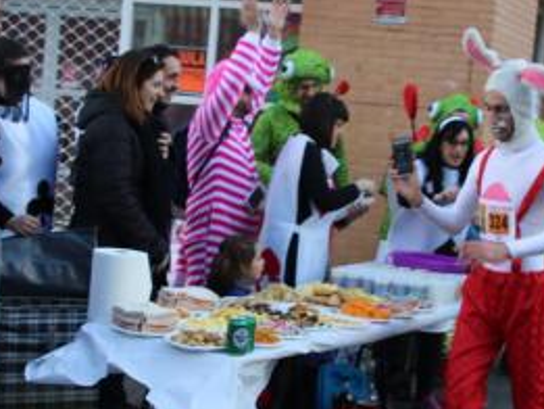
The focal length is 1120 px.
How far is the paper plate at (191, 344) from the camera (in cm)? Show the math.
Endpoints: (165, 338), (224, 345)
Actual size ≈ 21.8 cm
Size in pixels = √((224 - 165)² + (345 - 338)²) = 59 px
Distance from the camera = focal length · actual size / size in pixels = 1120 · 21.8 / 59 = 413.8 cm
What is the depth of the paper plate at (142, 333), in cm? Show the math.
Endpoints: (109, 328), (169, 334)
Actual size ≈ 23.3 cm
Size in pixels = √((169 - 109)² + (334 - 328)²) = 60 px
Distance from the camera = focal length · actual size / size in pixels = 1120 · 23.3 / 60 = 434.9 cm
